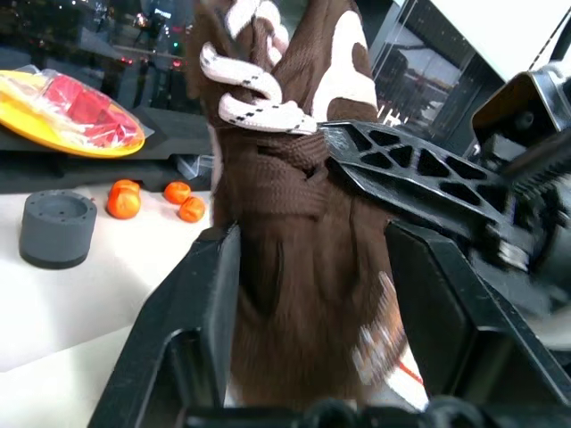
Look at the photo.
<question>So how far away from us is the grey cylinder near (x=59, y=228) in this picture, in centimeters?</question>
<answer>32.6 cm.</answer>
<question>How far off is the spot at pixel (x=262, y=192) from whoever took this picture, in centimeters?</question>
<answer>9.9 cm.</answer>
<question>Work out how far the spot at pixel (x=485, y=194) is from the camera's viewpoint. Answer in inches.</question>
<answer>4.6 in.</answer>
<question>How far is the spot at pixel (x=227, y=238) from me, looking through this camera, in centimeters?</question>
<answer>8.7 cm.</answer>
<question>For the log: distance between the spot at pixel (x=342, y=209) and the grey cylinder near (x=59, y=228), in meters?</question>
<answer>0.317 m.</answer>
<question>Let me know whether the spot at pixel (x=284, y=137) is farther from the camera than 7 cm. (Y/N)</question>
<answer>Y.</answer>
